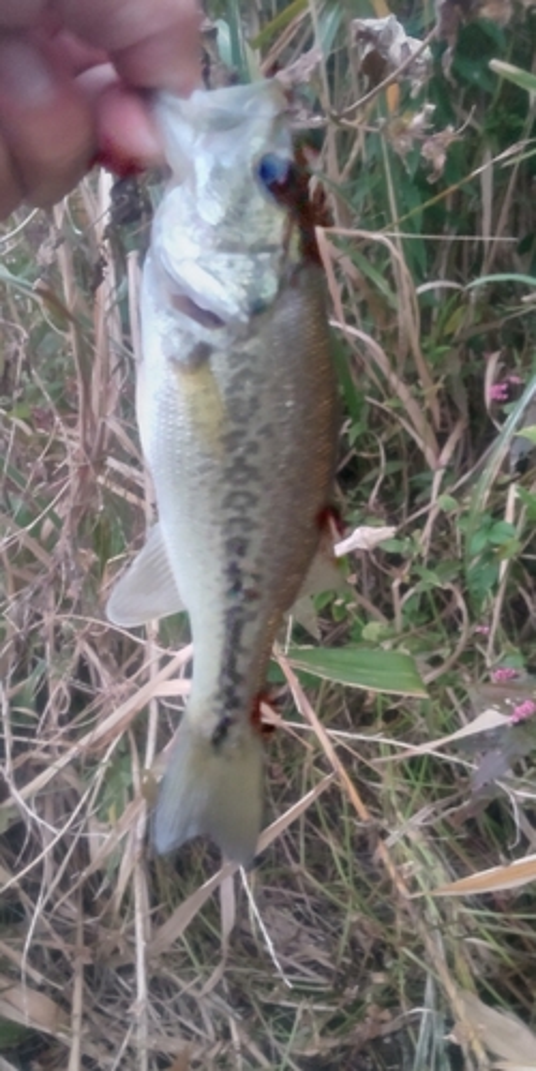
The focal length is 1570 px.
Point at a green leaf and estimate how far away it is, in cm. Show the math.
Location: (361, 669)
Opposite edges: (290, 656), (423, 684)
Size in pixels = √((423 − 290)² + (684 − 656)²) = 136 px
Actual size ≈ 5.5 cm
Depth = focal length × actual size ÷ size in pixels = 1570 × 5.5 ÷ 136 = 63.5 cm
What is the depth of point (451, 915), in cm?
74.1
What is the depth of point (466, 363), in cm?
81.5
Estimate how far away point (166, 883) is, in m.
0.81
